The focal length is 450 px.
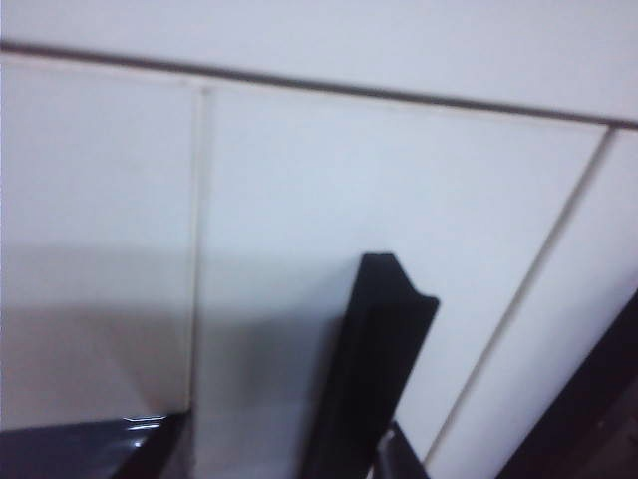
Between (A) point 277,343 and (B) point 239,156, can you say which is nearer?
(B) point 239,156

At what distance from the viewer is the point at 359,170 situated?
0.078 metres

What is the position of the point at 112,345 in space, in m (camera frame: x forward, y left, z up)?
(0.082, 0.039, -0.019)

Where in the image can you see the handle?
[373, 370]

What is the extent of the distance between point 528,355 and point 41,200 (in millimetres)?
125

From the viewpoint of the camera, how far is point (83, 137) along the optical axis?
0.063 metres

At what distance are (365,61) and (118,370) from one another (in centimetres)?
7.1

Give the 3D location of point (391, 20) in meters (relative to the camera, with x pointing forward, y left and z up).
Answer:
(0.063, -0.009, 0.031)

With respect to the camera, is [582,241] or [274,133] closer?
[274,133]

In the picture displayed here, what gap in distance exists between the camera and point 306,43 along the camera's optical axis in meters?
0.064

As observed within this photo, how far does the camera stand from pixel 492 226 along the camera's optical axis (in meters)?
0.094

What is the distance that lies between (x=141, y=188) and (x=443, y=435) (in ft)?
0.405

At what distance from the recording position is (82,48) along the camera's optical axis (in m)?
0.056

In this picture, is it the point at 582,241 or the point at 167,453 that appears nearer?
the point at 167,453

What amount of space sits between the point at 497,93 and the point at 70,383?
9.4 cm

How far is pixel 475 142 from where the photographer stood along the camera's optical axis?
0.268 ft

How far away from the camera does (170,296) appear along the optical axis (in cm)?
7.9

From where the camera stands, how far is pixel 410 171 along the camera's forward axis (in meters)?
0.081
